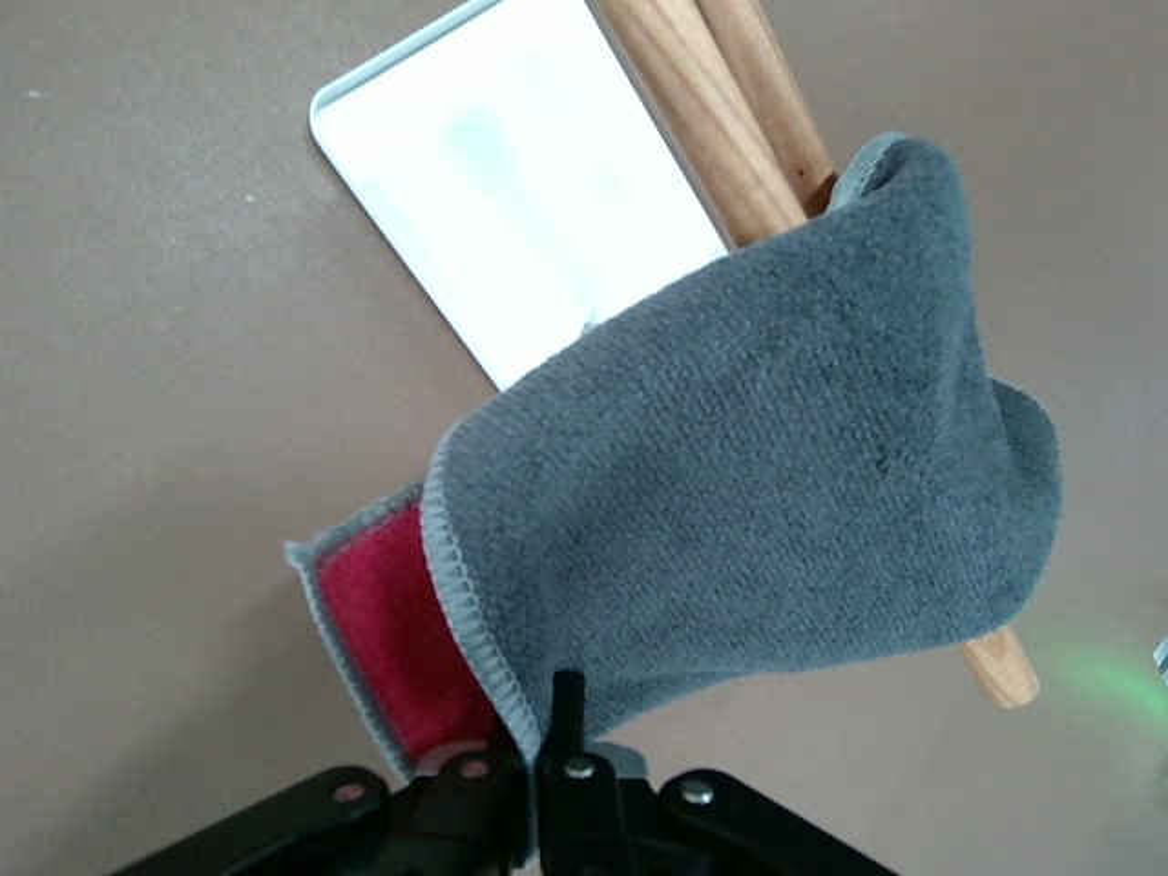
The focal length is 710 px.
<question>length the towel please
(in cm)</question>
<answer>14.5</answer>
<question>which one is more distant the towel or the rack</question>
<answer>rack</answer>
